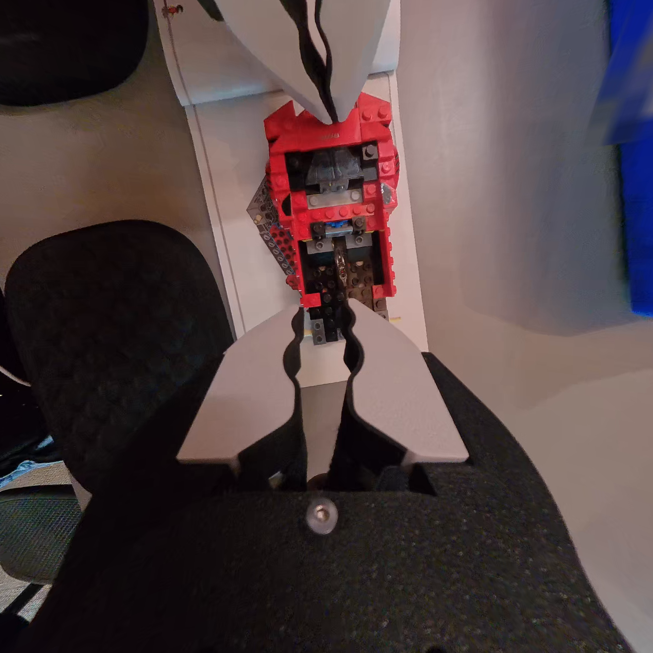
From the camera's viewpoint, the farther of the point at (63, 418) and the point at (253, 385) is the point at (63, 418).
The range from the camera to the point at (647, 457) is 20.3 centimeters.
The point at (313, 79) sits 11.2 centimeters from the camera.
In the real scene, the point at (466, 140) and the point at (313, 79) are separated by 10.9 centimeters, point to point.
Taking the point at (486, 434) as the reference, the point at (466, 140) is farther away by 10.2 centimeters.
